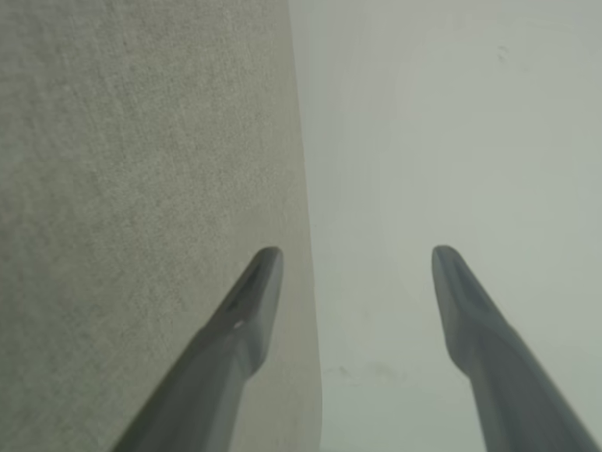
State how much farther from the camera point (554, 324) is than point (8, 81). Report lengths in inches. 22.5
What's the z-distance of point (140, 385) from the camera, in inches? 6.9
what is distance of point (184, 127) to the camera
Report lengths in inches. 7.3
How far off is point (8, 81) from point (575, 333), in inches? 35.2
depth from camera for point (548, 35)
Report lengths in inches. 17.9
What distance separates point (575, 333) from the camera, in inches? 27.1
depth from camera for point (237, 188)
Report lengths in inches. 9.4
